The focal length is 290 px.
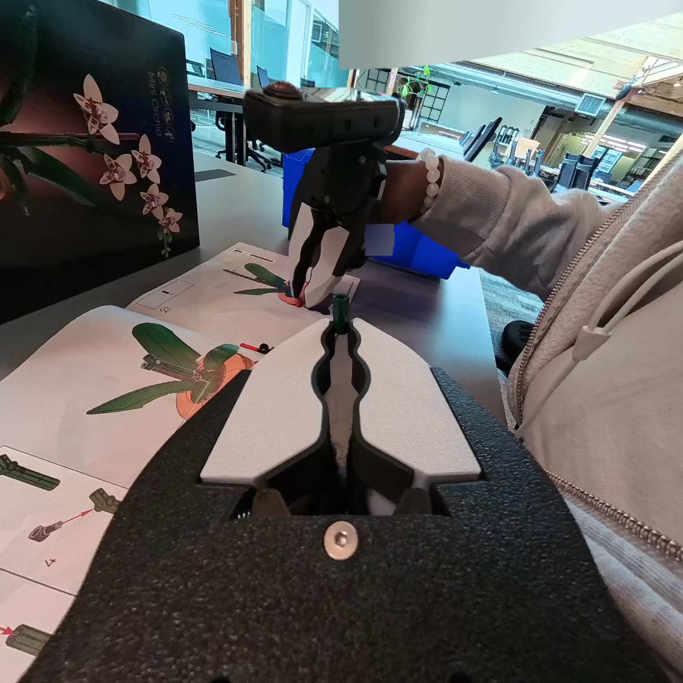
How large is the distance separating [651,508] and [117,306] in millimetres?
362

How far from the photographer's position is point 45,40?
0.563ft

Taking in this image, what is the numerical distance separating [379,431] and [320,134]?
0.192 m

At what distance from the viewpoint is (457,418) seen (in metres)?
0.077

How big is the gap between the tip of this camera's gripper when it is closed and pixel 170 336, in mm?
151

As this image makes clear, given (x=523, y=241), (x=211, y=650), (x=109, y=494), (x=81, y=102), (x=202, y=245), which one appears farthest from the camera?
(x=202, y=245)

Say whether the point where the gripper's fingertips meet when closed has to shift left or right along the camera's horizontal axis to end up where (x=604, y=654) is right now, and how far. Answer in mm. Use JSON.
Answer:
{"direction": "right", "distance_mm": 35}

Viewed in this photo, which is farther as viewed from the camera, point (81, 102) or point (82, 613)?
point (81, 102)

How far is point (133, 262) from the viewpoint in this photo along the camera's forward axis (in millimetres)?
284

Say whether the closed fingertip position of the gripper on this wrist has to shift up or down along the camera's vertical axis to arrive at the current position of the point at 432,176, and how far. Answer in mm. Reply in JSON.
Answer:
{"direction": "up", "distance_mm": 137}

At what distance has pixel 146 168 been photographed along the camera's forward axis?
0.844 ft

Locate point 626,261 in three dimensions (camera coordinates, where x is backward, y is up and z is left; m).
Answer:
(-0.187, 0.052, -0.186)

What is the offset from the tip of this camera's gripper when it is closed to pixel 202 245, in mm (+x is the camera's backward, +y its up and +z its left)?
(-221, 113, 177)

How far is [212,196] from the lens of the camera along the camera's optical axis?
0.517 m

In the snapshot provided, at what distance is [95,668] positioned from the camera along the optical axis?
38 mm

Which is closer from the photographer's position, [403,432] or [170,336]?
[403,432]

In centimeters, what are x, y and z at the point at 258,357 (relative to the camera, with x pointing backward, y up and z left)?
(-23.1, -1.3, 6.7)

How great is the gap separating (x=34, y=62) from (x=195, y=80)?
9.118 ft

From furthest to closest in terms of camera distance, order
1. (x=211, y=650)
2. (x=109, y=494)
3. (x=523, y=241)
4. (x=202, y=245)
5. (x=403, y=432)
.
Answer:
(x=202, y=245) → (x=523, y=241) → (x=109, y=494) → (x=403, y=432) → (x=211, y=650)

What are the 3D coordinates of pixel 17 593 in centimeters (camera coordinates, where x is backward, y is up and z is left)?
(-11.1, -9.8, 12.6)

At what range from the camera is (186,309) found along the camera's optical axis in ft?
0.860

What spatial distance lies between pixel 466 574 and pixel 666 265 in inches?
8.68

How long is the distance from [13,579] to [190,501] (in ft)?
0.421

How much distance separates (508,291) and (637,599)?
2669 millimetres

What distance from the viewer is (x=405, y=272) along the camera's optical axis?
444 mm

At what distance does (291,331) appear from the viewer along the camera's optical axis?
0.271 metres

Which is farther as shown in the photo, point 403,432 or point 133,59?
point 133,59
